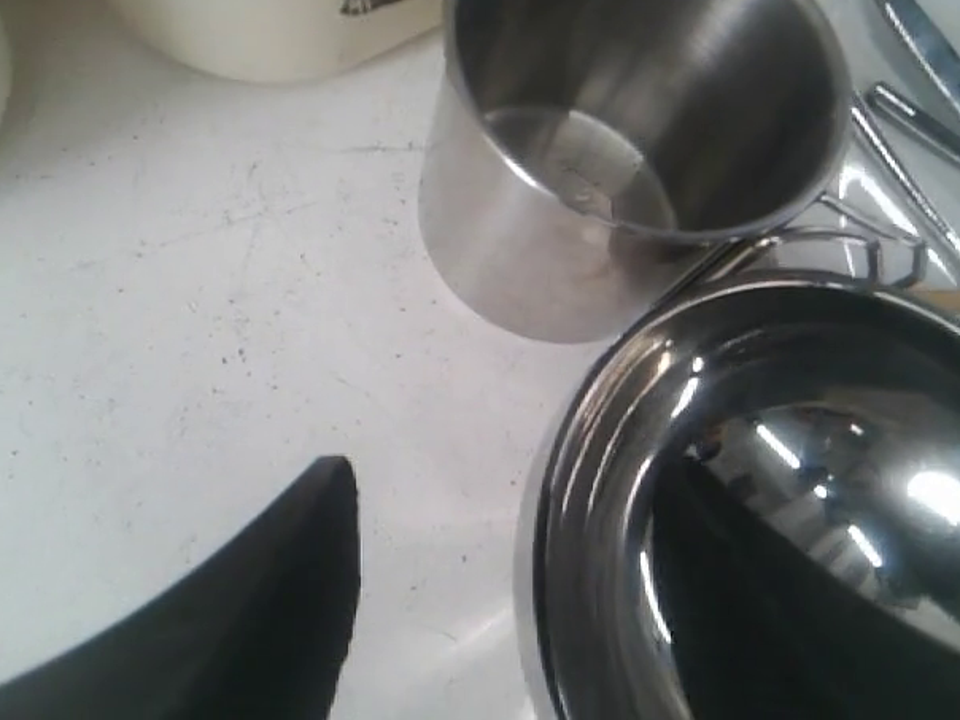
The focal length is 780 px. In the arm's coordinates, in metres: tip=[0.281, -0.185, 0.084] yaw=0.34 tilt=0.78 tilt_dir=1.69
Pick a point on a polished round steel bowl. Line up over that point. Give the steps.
Polished round steel bowl: at (881, 434)
Spot straight below the gripper: (440, 551)
Gap right in the image ≈ 0.080 m
Gap up in the image ≈ 0.020 m
Image right, in the arm's axes = (cos(yaw), sin(yaw)) = (cos(0.34), sin(0.34)) = (0.943, 0.333)
Image up, in the arm's axes = (-sin(yaw), cos(yaw)) = (-0.333, 0.943)
Move = gap right * image right + gap up * image up = 0.080 * (0.943, 0.333) + 0.020 * (-0.333, 0.943) = (0.069, 0.045) m
New position = tip + move = (0.281, -0.185) + (0.069, 0.045) = (0.350, -0.140) m
Length of the move = sqrt(0.069^2 + 0.045^2) = 0.082 m
Lined up to begin with (within 0.02 m)? 0.082 >= 0.02, so no
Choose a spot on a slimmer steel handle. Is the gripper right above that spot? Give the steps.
Slimmer steel handle: at (930, 123)
Spot straight below the gripper: (440, 551)
Gap right in the image ≈ 0.150 m
Gap up in the image ≈ 0.134 m
Image right, in the arm's axes = (cos(yaw), sin(yaw)) = (cos(0.34), sin(0.34)) = (0.943, 0.333)
Image up, in the arm's axes = (-sin(yaw), cos(yaw)) = (-0.333, 0.943)
Move = gap right * image right + gap up * image up = 0.150 * (0.943, 0.333) + 0.134 * (-0.333, 0.943) = (0.097, 0.176) m
New position = tip + move = (0.281, -0.185) + (0.097, 0.176) = (0.378, -0.009) m
Length of the move = sqrt(0.097^2 + 0.176^2) = 0.201 m
Lined up (within 0.02 m)? 0.201 >= 0.02, so no
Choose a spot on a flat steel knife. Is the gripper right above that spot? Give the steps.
Flat steel knife: at (943, 54)
Spot straight below the gripper: (440, 551)
Gap right in the image ≈ 0.157 m
Gap up in the image ≈ 0.158 m
Image right, in the arm's axes = (cos(yaw), sin(yaw)) = (cos(0.34), sin(0.34)) = (0.943, 0.333)
Image up, in the arm's axes = (-sin(yaw), cos(yaw)) = (-0.333, 0.943)
Move = gap right * image right + gap up * image up = 0.157 * (0.943, 0.333) + 0.158 * (-0.333, 0.943) = (0.095, 0.201) m
New position = tip + move = (0.281, -0.185) + (0.095, 0.201) = (0.376, 0.016) m
Length of the move = sqrt(0.095^2 + 0.201^2) = 0.222 m
Lined up (within 0.02 m)? 0.222 >= 0.02, so no
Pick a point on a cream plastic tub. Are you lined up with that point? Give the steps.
Cream plastic tub: at (247, 21)
Spot straight below the gripper: (440, 551)
Gap right in the image ≈ -0.055 m
Gap up in the image ≈ 0.115 m
Image right, in the arm's axes = (cos(yaw), sin(yaw)) = (cos(0.34), sin(0.34)) = (0.943, 0.333)
Image up, in the arm's axes = (-sin(yaw), cos(yaw)) = (-0.333, 0.943)
Move = gap right * image right + gap up * image up = -0.055 * (0.943, 0.333) + 0.115 * (-0.333, 0.943) = (-0.090, 0.090) m
New position = tip + move = (0.281, -0.185) + (-0.090, 0.090) = (0.191, -0.095) m
Length of the move = sqrt((-0.090)^2 + 0.090^2) = 0.127 m
Lined up (within 0.02 m)? 0.127 >= 0.02, so no
